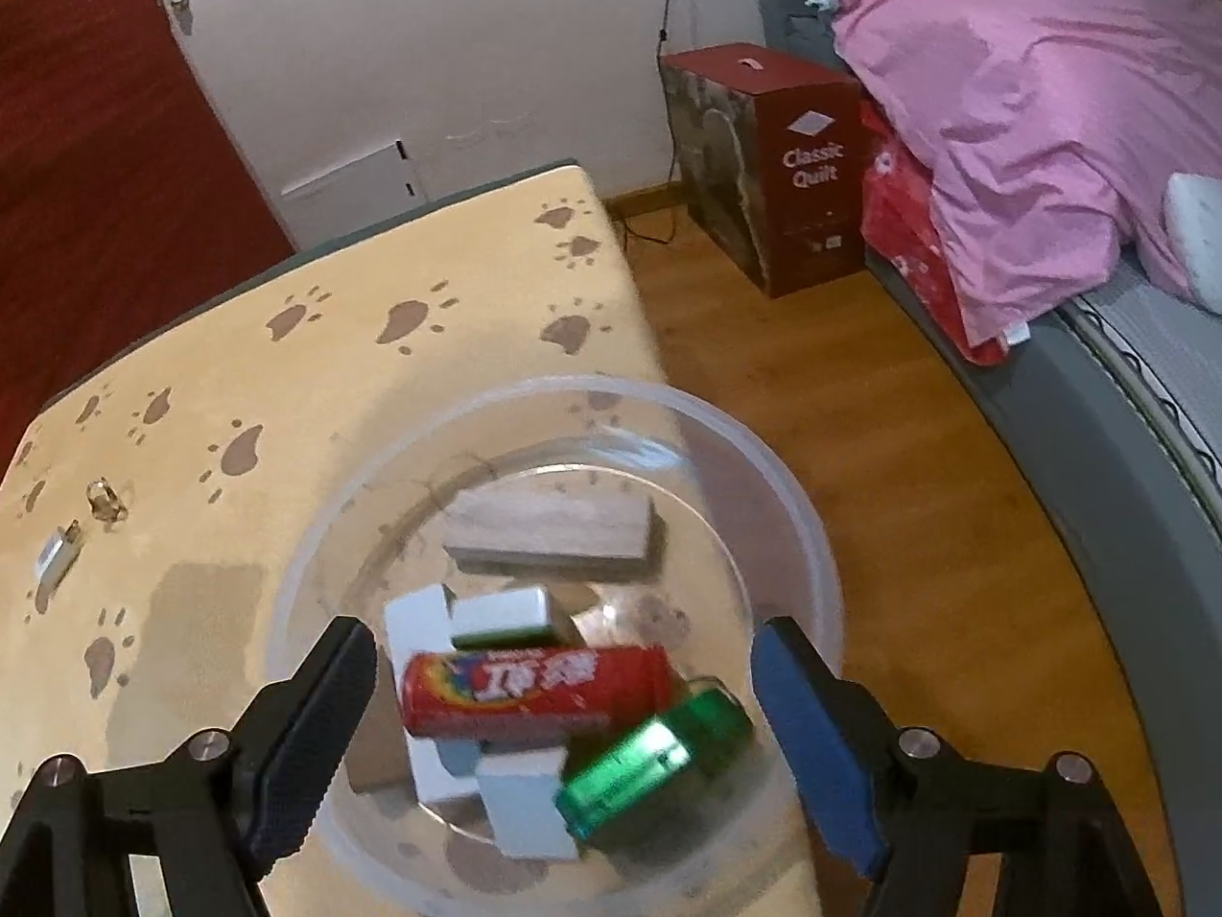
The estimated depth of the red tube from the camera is 18.0 cm.
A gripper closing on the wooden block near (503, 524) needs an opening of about 3.4 cm.
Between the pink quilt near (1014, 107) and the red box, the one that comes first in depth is the pink quilt.
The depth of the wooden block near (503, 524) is 25.4 cm.
